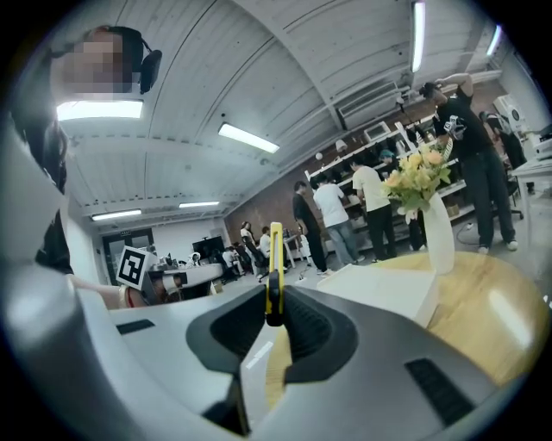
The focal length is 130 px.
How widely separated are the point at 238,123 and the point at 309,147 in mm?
2123

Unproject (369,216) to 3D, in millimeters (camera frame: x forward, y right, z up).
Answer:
(1674, 1338, 70)

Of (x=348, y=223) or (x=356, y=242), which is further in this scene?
(x=356, y=242)

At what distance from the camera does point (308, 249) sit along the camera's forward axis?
10.315 ft

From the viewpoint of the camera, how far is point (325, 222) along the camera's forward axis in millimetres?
2113

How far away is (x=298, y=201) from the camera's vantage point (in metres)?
2.142

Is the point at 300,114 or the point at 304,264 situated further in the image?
the point at 304,264

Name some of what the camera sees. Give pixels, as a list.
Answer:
- utility knife (273, 257)

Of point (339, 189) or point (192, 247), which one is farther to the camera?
point (192, 247)

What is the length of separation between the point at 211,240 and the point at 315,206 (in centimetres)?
450.3

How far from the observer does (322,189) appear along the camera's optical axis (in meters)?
2.106

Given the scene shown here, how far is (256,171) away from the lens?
3.894 metres

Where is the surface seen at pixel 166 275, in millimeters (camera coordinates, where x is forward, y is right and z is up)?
(174, -193, -94)

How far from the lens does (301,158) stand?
3392 mm

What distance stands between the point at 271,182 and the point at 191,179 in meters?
2.401

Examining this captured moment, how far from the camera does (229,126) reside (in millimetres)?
1528

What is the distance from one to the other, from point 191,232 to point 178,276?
232.38 inches

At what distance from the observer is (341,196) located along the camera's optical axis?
2.030 metres
